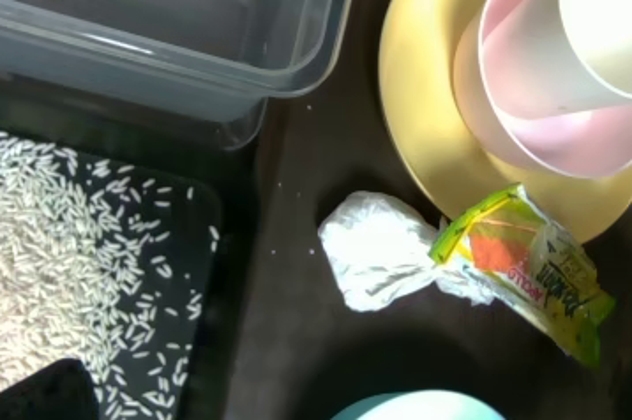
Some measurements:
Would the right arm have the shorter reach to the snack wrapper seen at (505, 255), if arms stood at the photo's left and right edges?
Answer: Yes.
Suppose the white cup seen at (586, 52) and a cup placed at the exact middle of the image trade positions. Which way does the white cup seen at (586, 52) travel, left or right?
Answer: Left.
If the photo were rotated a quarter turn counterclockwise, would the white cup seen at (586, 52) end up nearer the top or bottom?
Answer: Top.
